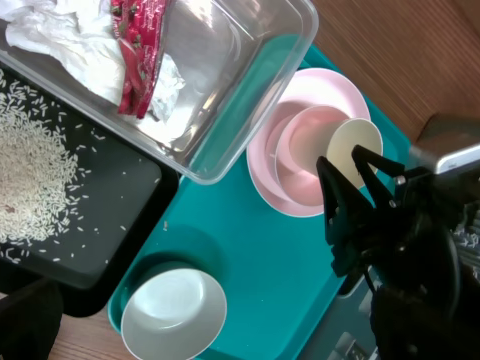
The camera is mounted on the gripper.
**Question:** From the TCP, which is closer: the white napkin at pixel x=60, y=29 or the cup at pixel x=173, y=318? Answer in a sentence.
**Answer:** Out of the white napkin and the cup at pixel x=173, y=318, the TCP is closer to the white napkin.

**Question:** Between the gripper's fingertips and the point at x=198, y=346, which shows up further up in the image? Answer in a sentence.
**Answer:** The gripper's fingertips are further up in the image.

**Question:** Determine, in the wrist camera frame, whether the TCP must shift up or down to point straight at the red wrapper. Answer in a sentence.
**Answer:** From the wrist cam's viewpoint, getting the tool on the red wrapper means going up.

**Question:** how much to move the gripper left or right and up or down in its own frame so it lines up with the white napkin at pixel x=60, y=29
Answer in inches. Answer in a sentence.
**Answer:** To center the white napkin at pixel x=60, y=29 on the tool axis, the gripper moves 5.3 inches to the left and 2.7 inches up.

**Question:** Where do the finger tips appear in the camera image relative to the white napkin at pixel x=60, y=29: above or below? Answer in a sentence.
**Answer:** In the camera image, the finger tips are below the white napkin at pixel x=60, y=29.

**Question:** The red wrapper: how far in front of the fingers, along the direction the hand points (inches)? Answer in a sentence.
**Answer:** In the pointing direction, the distance still to close between the jaws and the red wrapper is 9.7 inches.

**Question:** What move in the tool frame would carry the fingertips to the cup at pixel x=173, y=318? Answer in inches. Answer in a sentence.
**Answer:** Using the gripper's own axes, the move from the fingertips to the cup at pixel x=173, y=318 is 2.3 inches to the left, 10.5 inches down and 8.7 inches forward.

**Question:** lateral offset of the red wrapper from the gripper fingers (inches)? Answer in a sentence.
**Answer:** The off-center distance of the red wrapper from the gripper centerline is 2.8 inches to the left.

